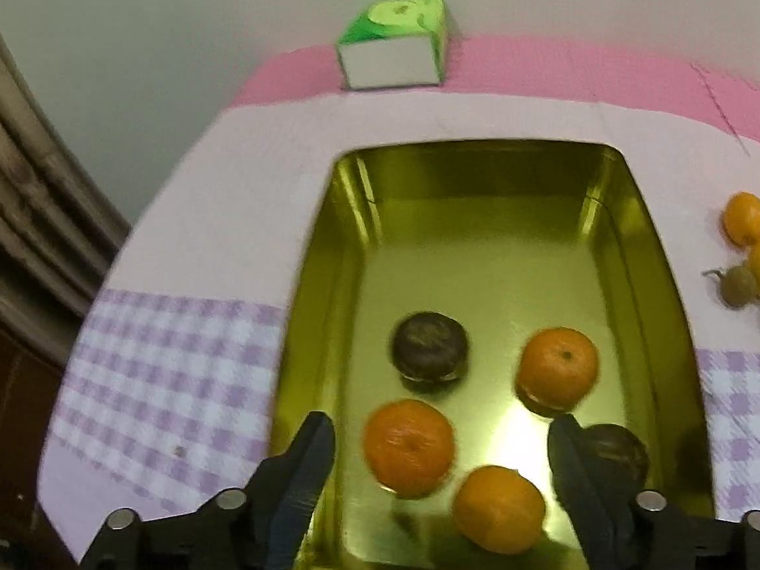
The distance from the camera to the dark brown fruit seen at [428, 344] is 18.6 centimeters.
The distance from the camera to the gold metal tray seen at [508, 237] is 24.2 centimeters.
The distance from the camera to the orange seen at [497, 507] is 14.0 centimeters.
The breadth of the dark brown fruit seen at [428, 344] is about 3.7 centimeters.
